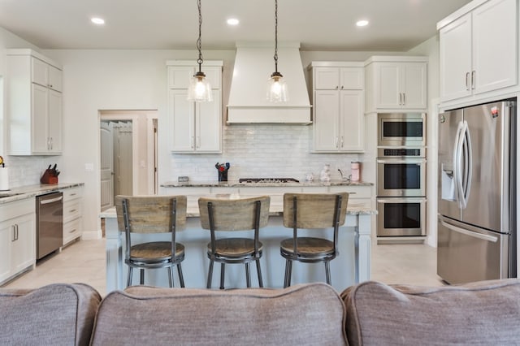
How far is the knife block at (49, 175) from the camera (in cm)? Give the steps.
Edges: (40, 179), (58, 179)
Physical size ≈ 26.1 cm
Size in pixels = 58 - 40 = 18 px
Focal length ≈ 340 px
Depth = focal length * physical size / size in pixels = 340 * 26.1 / 18 = 493.0 cm
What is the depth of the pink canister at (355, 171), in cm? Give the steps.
Edges: (356, 161), (355, 182)
Physical size ≈ 31.3 cm
Size in pixels = sqrt((356 - 355)^2 + (182 - 161)^2) = 21 px
Depth = focal length * physical size / size in pixels = 340 * 31.3 / 21 = 506.8 cm
